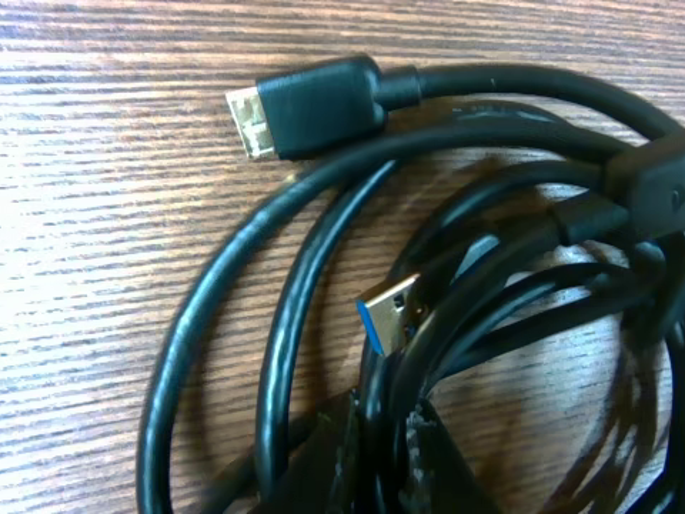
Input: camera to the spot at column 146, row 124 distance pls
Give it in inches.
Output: 3.5
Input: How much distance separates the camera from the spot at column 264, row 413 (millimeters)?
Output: 86
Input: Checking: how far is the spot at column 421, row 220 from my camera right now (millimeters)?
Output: 103
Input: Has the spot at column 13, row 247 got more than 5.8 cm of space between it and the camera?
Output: Yep.
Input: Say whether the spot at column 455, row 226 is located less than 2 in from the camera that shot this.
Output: Nope.
